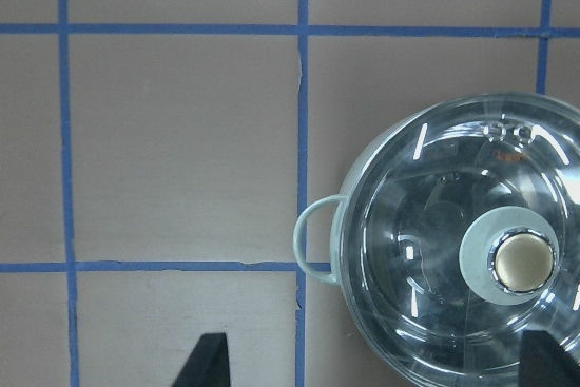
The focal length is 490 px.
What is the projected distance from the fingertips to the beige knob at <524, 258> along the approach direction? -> Roughly 6.1 inches.
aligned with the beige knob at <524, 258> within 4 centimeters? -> no
